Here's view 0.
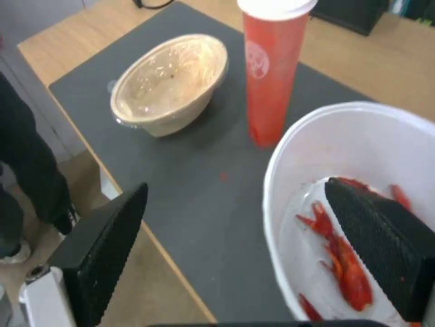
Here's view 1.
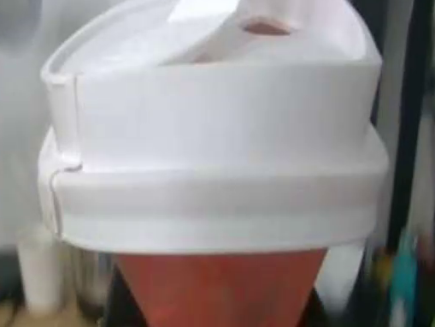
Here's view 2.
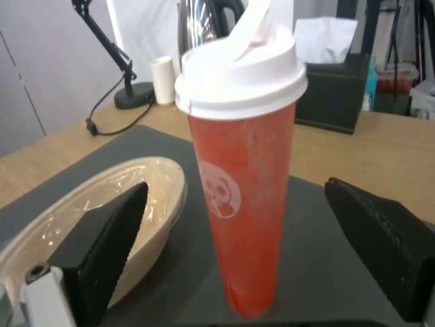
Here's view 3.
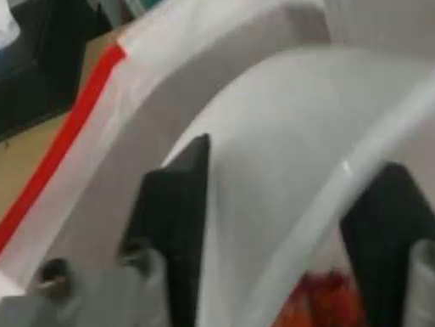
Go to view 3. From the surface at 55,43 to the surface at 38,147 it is 125 millimeters.
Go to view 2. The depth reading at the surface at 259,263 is 175 millimeters.
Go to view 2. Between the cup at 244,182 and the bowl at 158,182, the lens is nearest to the cup.
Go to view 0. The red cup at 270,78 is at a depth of 277 millimeters.
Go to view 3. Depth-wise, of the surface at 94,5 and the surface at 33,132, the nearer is the surface at 33,132.
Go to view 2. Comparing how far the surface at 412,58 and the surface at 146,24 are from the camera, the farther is the surface at 412,58.
